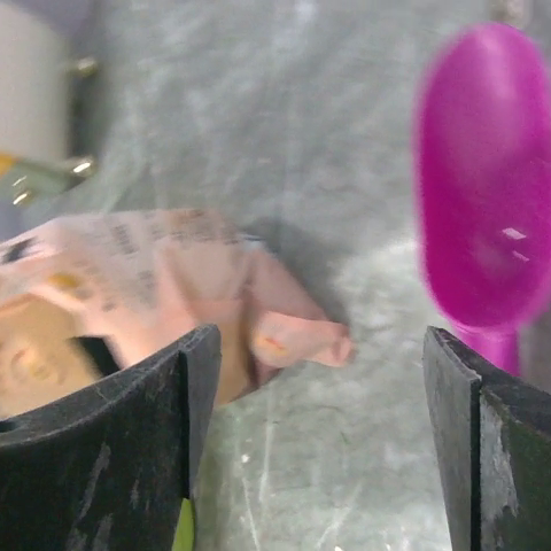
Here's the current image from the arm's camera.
- I need the scoop handle seen at 493,343 at the pink-beige printed plastic bag seen at 124,278. Do I move it left or right in the picture?
- left
- Moving the magenta scoop seen at 489,189 horizontally to reach the pink-beige printed plastic bag seen at 124,278: right or left?
- left
- Take the pink-beige printed plastic bag seen at 124,278 as the reference point: in the frame, is the magenta scoop seen at 489,189 up or down from it?
- up
